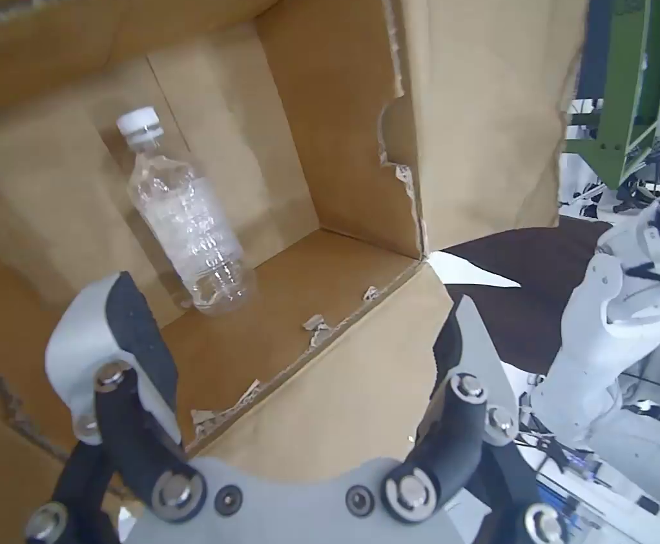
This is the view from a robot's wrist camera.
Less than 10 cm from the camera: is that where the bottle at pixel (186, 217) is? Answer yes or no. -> No
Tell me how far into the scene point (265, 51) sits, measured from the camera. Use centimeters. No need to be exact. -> 30 cm
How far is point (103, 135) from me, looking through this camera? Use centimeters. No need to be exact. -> 23 cm
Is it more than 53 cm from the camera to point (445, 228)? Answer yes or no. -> No
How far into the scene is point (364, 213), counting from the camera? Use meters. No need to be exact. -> 0.32 m
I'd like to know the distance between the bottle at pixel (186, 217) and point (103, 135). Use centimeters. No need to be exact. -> 9 cm
